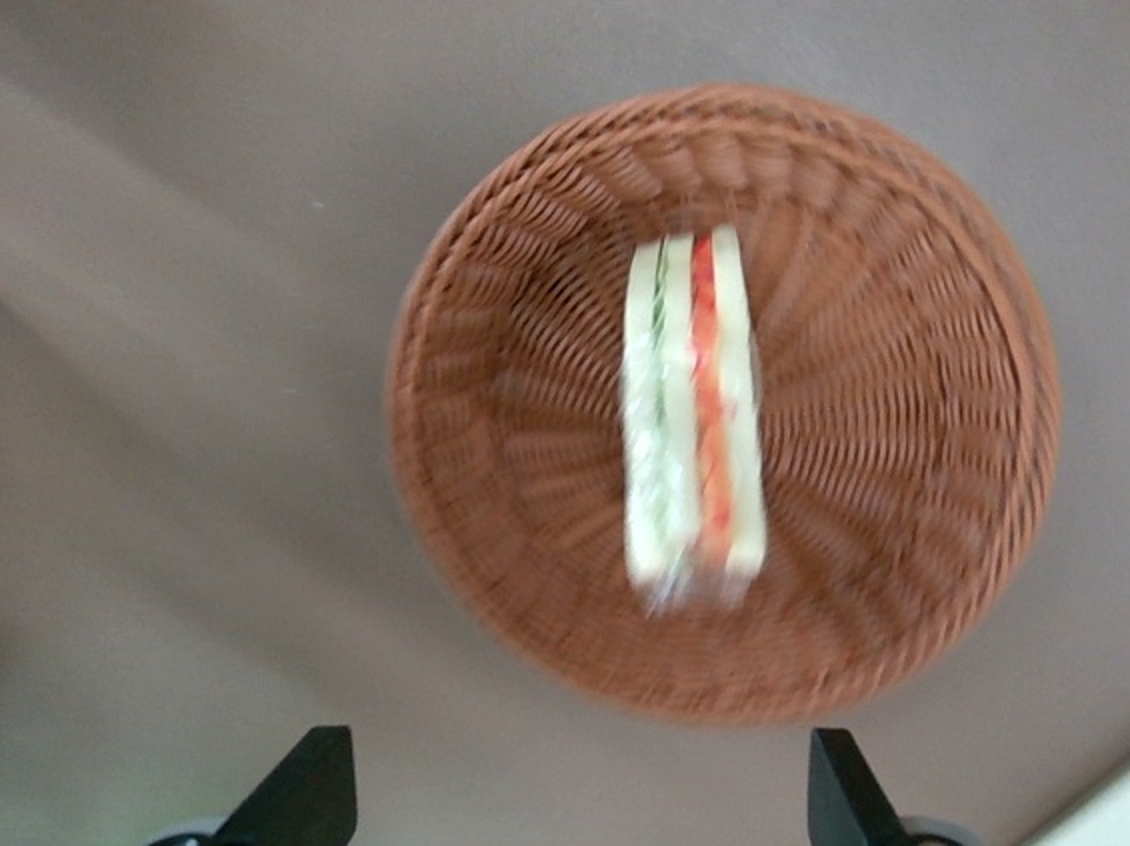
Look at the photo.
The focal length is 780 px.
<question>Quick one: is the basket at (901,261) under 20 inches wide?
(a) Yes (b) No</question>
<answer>(a)</answer>
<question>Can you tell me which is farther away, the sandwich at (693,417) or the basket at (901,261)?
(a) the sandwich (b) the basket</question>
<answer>(b)</answer>
